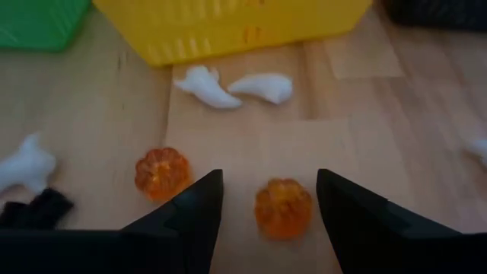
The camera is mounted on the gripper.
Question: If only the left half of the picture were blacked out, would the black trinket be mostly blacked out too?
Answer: yes

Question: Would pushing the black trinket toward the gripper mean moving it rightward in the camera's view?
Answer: yes

